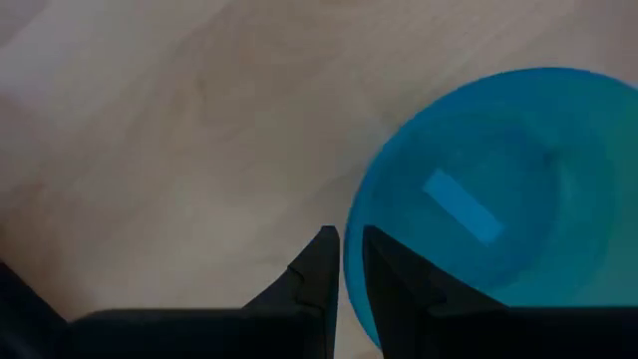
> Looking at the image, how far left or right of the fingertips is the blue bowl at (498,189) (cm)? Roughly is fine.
right 7
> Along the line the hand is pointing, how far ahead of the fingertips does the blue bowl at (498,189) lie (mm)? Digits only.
42
